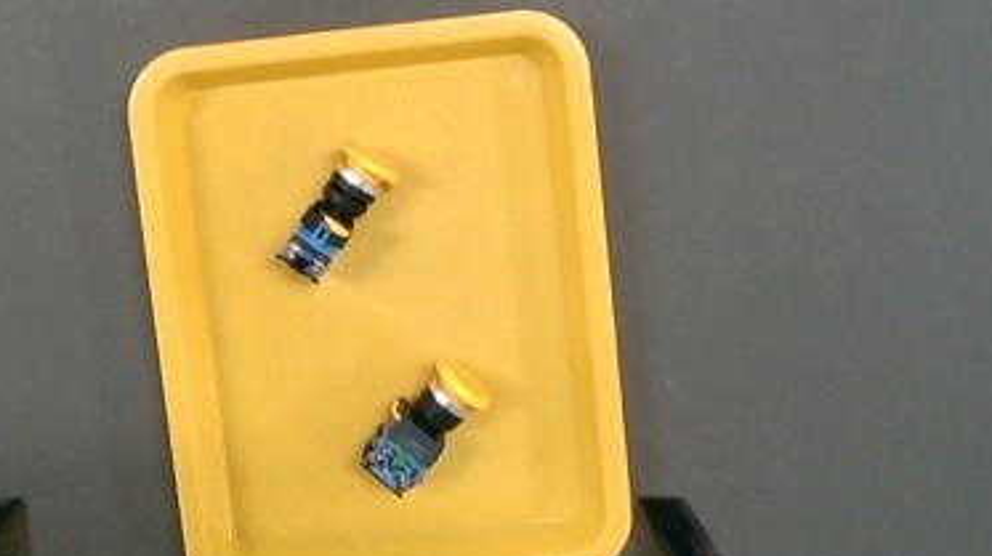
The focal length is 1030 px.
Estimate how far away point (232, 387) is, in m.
0.632
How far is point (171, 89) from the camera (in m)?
0.597
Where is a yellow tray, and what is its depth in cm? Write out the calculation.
Location: (474, 262)
Edges: (158, 336), (611, 286)
Size in the image = sqrt((611 - 158)**2 + (336 - 286)**2) = 456 px
True size ~ 26.4 cm
Depth = focal length * true size / size in the image = 1030 * 26.4 / 456 = 59.6 cm
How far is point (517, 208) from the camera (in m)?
0.617
